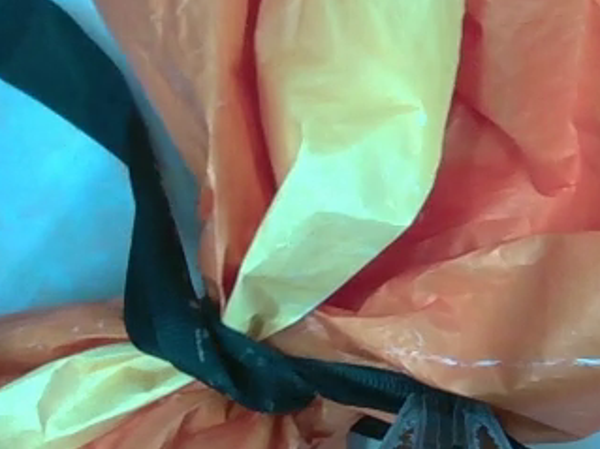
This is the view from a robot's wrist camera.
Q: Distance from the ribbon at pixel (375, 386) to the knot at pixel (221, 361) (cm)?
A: 3.0
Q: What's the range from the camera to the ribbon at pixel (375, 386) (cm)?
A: 13.9
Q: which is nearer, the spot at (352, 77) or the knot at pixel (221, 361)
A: spot at (352, 77)
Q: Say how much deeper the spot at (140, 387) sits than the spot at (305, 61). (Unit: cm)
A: 4.0
